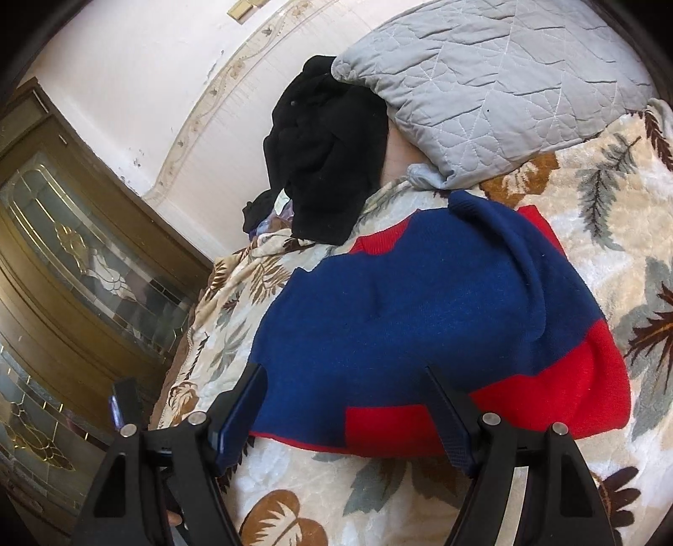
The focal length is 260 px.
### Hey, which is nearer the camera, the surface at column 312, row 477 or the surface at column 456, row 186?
surface at column 312, row 477

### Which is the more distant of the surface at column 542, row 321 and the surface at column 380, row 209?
surface at column 380, row 209

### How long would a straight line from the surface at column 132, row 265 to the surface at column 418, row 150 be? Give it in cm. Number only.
120

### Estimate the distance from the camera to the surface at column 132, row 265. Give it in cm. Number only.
89

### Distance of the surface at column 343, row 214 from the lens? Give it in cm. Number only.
46

